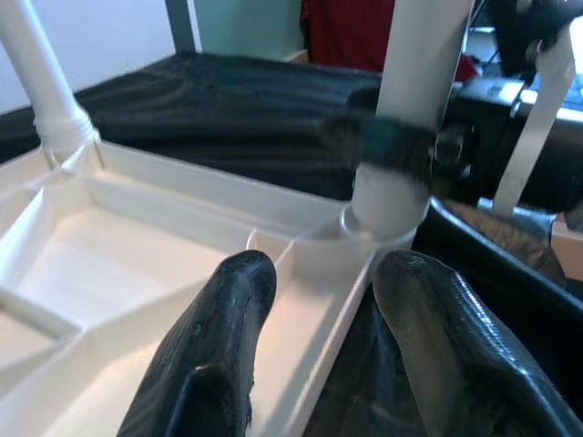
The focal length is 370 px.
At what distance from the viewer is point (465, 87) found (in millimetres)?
195

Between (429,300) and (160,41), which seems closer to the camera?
(429,300)

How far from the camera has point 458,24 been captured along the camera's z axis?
18.1 centimetres

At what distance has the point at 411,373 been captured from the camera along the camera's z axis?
0.080m

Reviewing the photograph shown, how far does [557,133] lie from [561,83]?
2.5 centimetres

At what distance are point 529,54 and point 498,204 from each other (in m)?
0.070

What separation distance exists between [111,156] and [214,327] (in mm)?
329

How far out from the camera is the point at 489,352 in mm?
59

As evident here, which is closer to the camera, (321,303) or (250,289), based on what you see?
(250,289)

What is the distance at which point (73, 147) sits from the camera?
1.135 ft

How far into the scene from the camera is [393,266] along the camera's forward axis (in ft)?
0.292

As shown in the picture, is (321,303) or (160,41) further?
(160,41)

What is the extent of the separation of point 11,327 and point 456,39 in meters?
0.296

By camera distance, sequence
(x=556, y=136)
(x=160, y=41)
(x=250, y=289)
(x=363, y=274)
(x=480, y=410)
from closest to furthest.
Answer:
(x=480, y=410) < (x=250, y=289) < (x=556, y=136) < (x=363, y=274) < (x=160, y=41)

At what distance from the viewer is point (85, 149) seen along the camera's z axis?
1.136 feet

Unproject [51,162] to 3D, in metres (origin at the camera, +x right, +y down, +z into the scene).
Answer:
(-0.229, -0.051, 0.345)

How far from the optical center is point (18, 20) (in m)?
0.319

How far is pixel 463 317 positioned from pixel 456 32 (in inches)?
6.64

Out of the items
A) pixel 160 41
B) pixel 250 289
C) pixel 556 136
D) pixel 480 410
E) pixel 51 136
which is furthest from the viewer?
pixel 160 41

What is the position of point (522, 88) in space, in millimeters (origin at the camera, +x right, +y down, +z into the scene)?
(109, -62, 177)

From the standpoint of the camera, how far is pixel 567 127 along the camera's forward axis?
0.551 feet

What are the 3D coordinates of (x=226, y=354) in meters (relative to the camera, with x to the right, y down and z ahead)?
(-0.011, 0.022, 0.060)

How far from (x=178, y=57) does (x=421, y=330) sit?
935 mm
